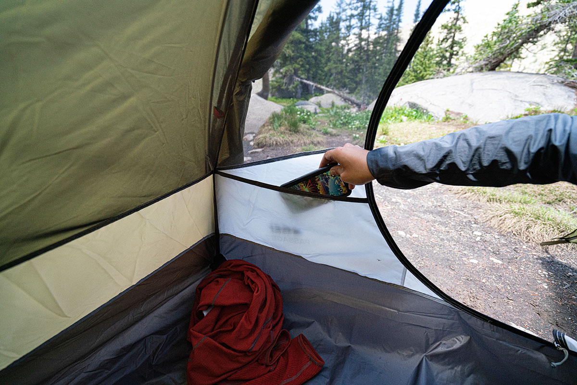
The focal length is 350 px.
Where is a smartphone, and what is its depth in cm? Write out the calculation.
Pixel: (320, 183)
Endpoints: (281, 185), (348, 185)
Size in pixels = 348 - 281 = 67 px
Real size ≈ 13.0 cm
Depth = focal length * real size / size in pixels = 350 * 13.0 / 67 = 67.9 cm
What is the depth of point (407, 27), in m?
0.520
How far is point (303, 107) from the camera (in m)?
0.622
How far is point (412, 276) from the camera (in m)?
0.692
